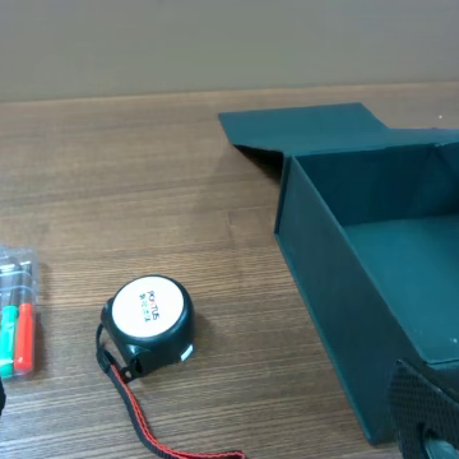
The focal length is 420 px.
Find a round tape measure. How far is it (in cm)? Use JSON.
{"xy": [148, 320], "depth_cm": 24.7}
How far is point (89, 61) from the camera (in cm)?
54.9
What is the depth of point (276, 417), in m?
0.239
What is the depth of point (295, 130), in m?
0.503
